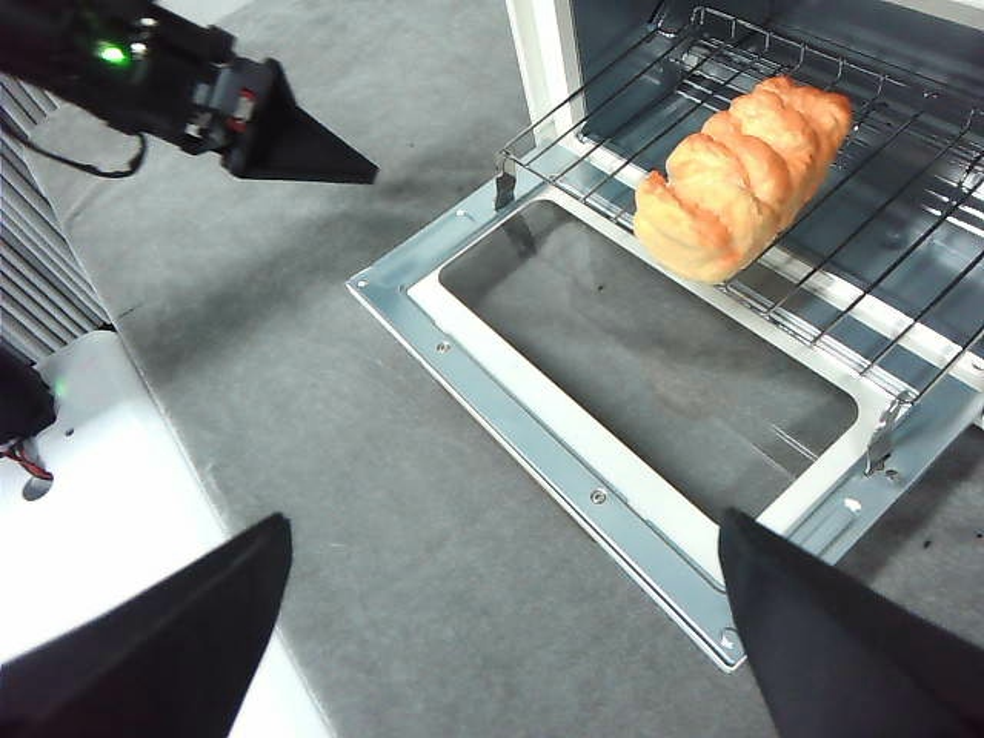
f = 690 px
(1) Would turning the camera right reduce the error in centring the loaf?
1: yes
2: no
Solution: 1
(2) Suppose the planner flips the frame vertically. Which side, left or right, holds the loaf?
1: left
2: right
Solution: 2
